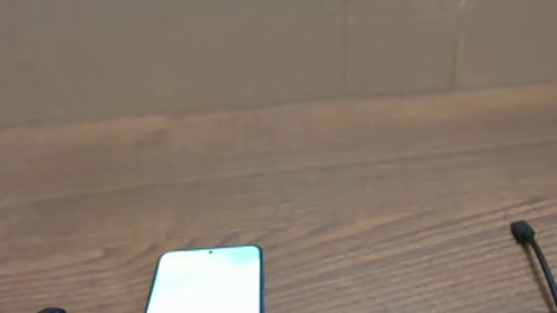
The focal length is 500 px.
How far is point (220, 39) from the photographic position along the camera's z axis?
593mm

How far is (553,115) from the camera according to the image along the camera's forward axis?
568mm

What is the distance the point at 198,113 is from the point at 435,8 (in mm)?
316

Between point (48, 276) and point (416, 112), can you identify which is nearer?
point (48, 276)

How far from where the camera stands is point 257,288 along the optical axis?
13.27 inches

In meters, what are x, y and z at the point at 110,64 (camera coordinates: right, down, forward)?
(-0.190, -0.105, 0.593)

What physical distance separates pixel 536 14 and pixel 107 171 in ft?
1.791

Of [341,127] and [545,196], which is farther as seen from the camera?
[341,127]

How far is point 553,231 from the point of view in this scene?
38.3 cm

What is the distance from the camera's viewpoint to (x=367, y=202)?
43.6 centimetres

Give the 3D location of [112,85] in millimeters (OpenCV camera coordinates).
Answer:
(-192, -82, 605)

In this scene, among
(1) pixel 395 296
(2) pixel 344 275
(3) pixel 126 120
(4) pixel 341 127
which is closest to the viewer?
(1) pixel 395 296

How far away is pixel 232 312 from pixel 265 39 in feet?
1.195

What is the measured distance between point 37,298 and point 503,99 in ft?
1.775

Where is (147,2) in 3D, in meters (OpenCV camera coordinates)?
(-0.142, -0.169, 0.567)

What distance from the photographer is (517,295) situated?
32.8 cm

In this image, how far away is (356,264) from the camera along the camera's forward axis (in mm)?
366

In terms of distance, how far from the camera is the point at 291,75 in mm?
621

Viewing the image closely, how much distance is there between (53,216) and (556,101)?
1.888ft

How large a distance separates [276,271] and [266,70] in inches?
12.28

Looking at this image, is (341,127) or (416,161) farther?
(341,127)

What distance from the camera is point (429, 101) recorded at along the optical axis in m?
0.617

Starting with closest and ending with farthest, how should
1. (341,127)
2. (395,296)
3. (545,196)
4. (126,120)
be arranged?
(395,296) → (545,196) → (341,127) → (126,120)
